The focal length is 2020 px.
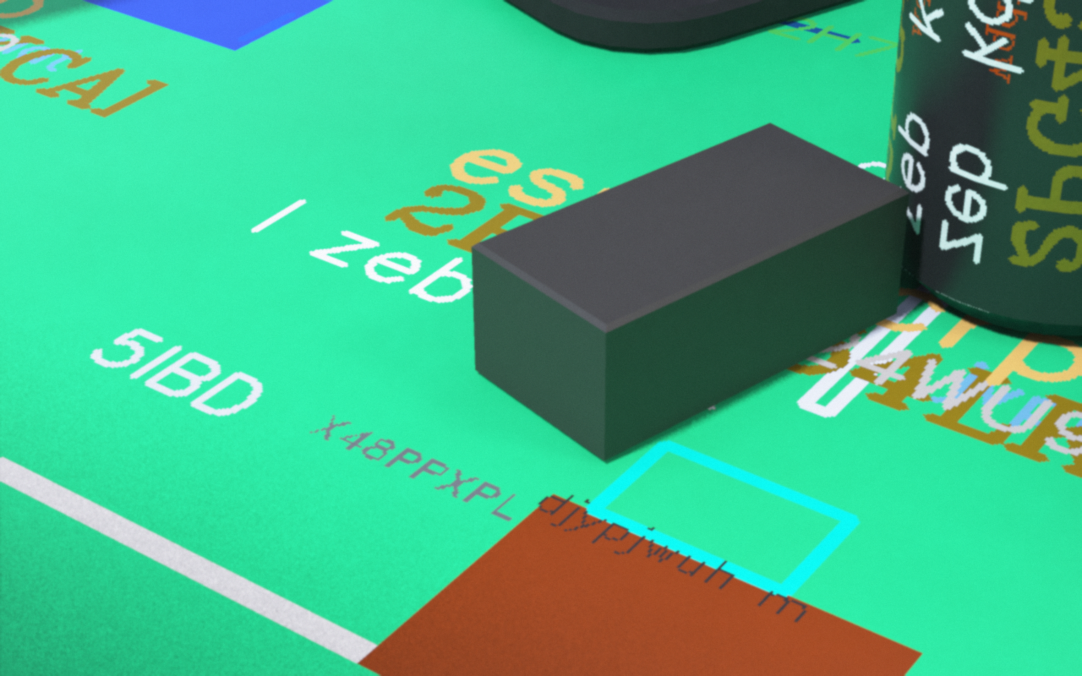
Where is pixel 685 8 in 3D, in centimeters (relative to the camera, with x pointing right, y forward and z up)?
(3.1, 43.9, 7.2)

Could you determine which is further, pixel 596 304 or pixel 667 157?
pixel 667 157

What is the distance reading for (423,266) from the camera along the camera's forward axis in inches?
14.49

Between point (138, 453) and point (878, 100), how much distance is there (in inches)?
7.19

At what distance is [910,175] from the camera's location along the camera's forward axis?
0.34 meters

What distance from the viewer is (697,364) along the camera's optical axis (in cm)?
32.2

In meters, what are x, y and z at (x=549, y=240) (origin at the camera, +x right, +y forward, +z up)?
(0.001, 0.325, 0.016)

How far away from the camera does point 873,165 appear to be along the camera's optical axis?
399mm

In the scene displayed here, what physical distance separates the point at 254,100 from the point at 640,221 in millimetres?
126

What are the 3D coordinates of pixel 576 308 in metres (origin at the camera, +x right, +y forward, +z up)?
(0.005, 0.308, 0.004)

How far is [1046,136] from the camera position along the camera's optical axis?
0.32 meters

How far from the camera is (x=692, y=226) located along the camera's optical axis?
1.078 ft

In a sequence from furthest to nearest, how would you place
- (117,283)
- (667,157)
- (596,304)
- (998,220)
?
(667,157) → (117,283) → (998,220) → (596,304)

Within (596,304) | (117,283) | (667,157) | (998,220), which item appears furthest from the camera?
(667,157)

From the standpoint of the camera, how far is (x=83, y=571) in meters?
0.30

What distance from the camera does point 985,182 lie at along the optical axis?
0.33 meters

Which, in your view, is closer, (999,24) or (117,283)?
(999,24)

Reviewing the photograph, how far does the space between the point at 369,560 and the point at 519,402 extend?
0.150 feet

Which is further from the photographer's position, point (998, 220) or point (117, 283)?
point (117, 283)

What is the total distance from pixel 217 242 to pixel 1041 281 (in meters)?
0.15

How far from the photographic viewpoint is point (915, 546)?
300 mm

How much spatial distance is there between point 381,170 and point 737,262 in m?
0.10

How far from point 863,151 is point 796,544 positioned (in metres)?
0.13
